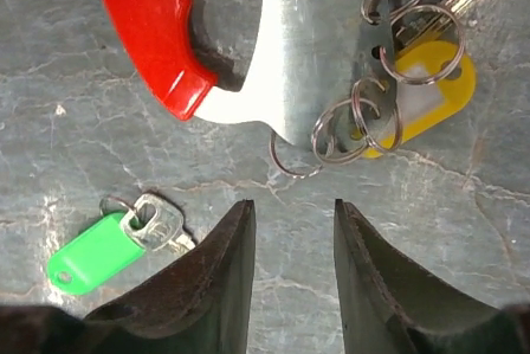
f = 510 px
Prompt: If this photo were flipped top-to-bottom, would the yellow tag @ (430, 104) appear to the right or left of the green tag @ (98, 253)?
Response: Right

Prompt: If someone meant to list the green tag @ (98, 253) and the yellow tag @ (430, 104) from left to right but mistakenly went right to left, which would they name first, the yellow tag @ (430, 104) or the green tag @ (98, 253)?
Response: The yellow tag

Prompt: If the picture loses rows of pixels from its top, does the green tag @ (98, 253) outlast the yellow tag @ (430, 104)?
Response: Yes

